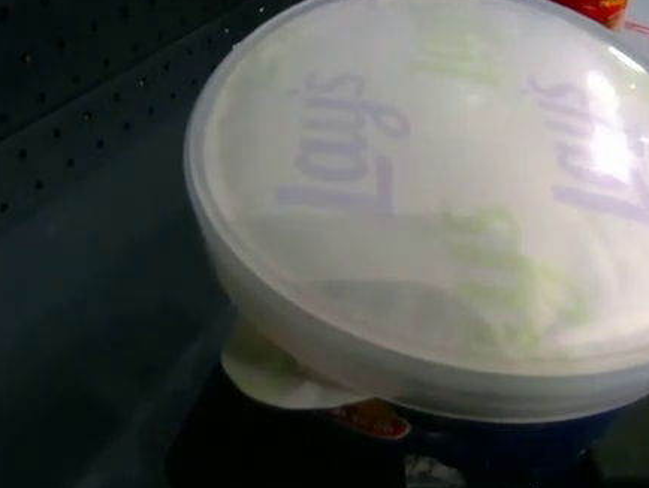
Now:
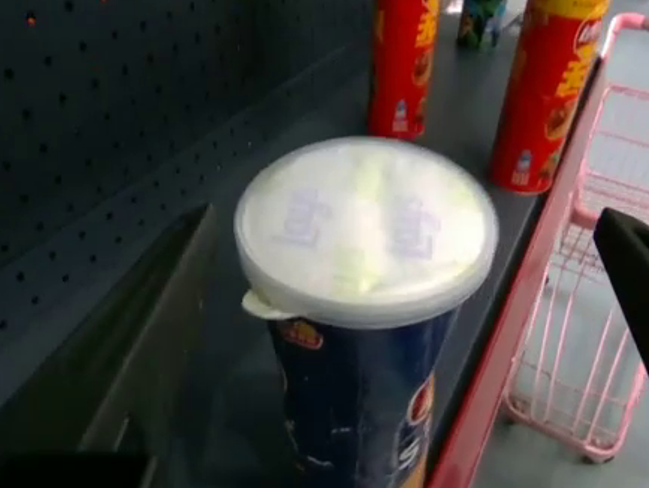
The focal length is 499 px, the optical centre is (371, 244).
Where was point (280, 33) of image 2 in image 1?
out of view
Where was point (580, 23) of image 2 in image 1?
out of view
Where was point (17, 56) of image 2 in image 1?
out of view
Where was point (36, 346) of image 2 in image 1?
out of view
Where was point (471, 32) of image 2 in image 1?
out of view
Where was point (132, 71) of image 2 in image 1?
out of view
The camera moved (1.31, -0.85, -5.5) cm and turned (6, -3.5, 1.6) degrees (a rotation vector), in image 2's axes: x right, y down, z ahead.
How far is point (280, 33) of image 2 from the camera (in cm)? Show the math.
Same point in image 1: out of view, so can't triangulate
Estimated depth ≈ 51.9 cm
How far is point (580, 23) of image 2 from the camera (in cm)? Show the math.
Same point in image 1: out of view, so can't triangulate
Estimated depth ≈ 39.7 cm
